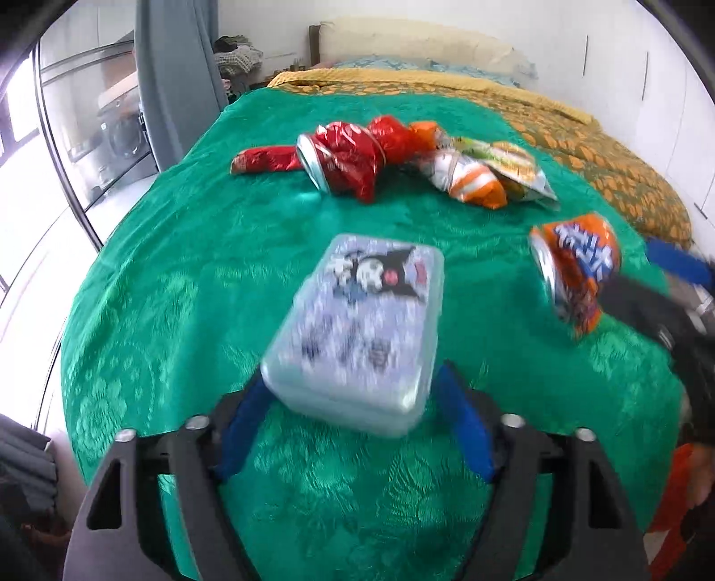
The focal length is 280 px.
pixel (225, 254) vs pixel (561, 362) closest:
pixel (561, 362)
pixel (542, 337) range from camera (meters):
0.13
closer to camera (pixel (326, 416) vs pixel (517, 283)):
pixel (326, 416)
pixel (307, 359) distance to camera (meters):
0.09
sensor-to-pixel (560, 202) distance (meters):
0.25
pixel (307, 359) ↔ pixel (542, 337) distance (meters):
0.13
